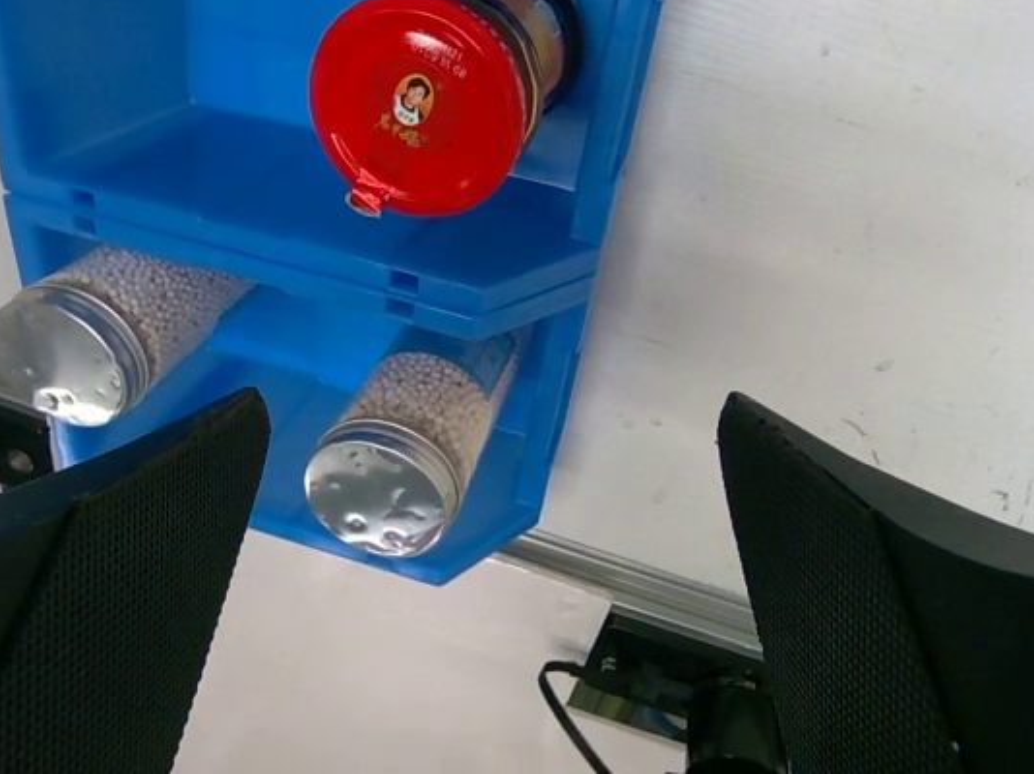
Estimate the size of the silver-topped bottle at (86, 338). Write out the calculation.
Real size ≈ 7.5 cm
Endpoints: (24, 397), (169, 261)
Apparent size = √((169 - 24)² + (397 - 261)²) = 199 px
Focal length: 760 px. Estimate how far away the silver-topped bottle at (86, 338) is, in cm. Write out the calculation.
Depth = focal length × real size / apparent size = 760 × 7.5 / 199 = 28.6 cm
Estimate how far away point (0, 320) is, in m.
0.278
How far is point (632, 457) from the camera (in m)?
0.437
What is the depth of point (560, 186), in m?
0.364
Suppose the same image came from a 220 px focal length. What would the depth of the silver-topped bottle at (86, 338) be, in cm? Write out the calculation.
Depth = focal length × real size / apparent size = 220 × 7.5 / 199 = 8.3 cm
